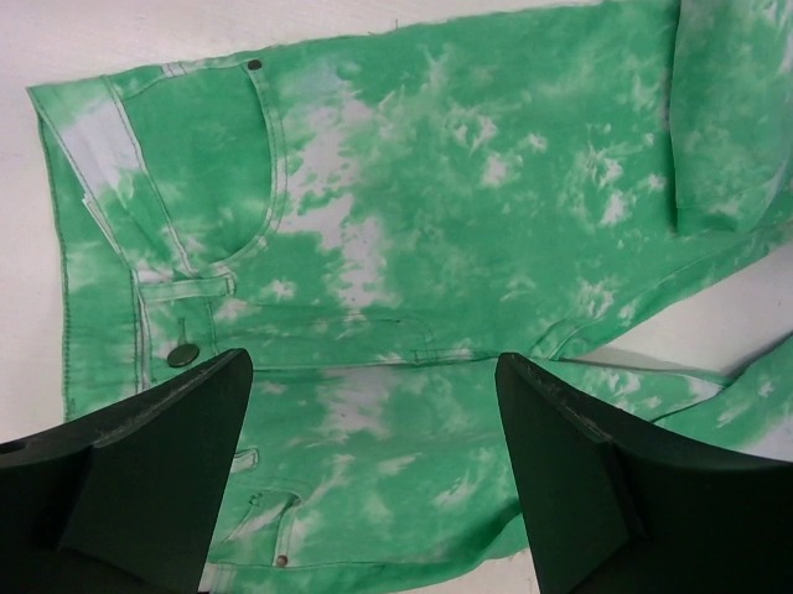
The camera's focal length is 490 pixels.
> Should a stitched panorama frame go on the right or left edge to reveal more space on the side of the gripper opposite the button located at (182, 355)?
right
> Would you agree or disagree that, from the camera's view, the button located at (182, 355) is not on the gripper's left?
disagree
